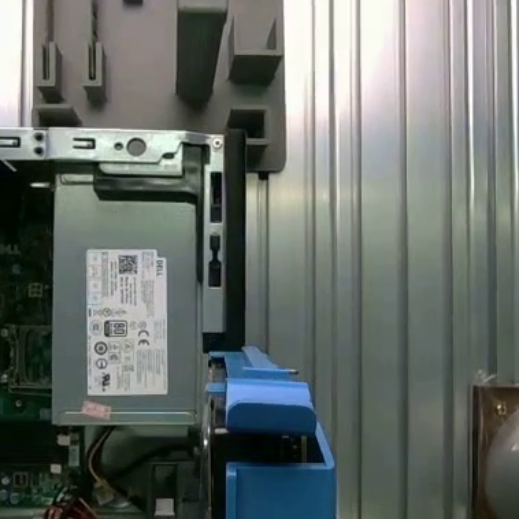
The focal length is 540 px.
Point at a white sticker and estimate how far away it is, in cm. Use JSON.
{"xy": [128, 321], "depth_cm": 29.1}
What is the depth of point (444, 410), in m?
0.46
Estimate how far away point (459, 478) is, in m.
0.46
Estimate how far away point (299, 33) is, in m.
0.47
